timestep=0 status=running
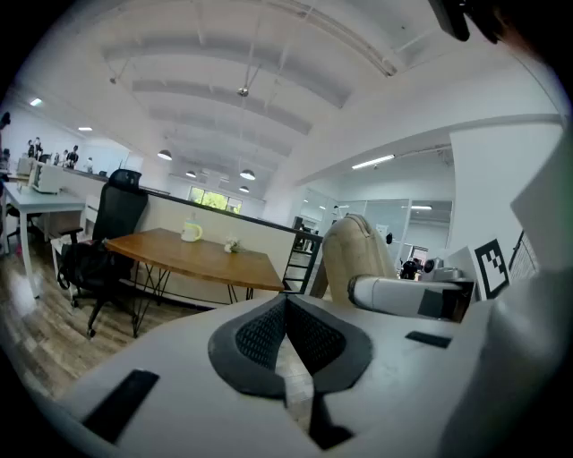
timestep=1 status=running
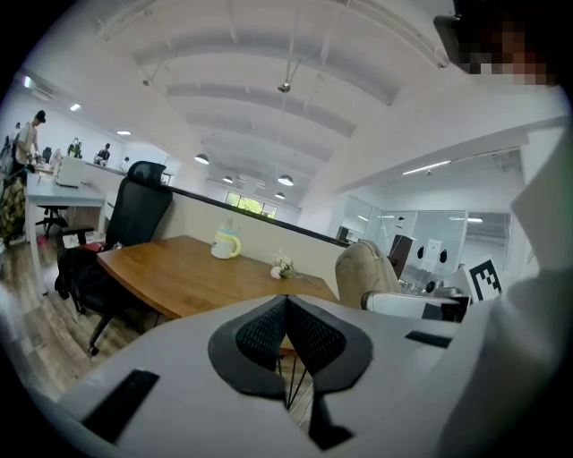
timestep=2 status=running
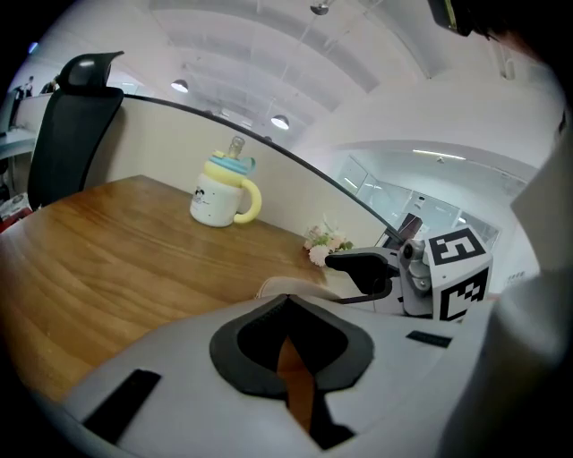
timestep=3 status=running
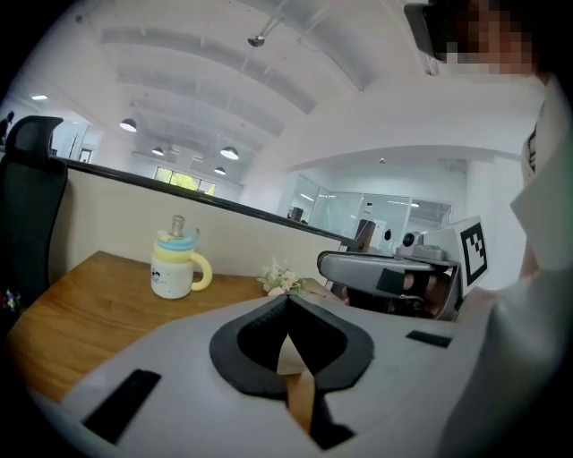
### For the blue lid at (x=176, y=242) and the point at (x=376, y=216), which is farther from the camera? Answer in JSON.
{"estimate": "point at (x=376, y=216)"}

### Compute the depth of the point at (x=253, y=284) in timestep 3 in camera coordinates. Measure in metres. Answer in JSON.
{"estimate_m": 0.50}

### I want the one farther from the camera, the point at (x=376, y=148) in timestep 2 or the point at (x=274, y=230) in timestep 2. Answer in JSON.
{"estimate": "point at (x=376, y=148) in timestep 2"}

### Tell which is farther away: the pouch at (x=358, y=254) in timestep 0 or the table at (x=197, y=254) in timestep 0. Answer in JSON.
{"estimate": "table"}

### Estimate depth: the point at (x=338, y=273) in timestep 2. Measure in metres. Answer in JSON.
{"estimate_m": 0.40}

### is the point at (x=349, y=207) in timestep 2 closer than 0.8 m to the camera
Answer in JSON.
{"estimate": true}

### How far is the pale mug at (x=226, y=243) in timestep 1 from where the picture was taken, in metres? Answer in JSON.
{"estimate_m": 0.66}

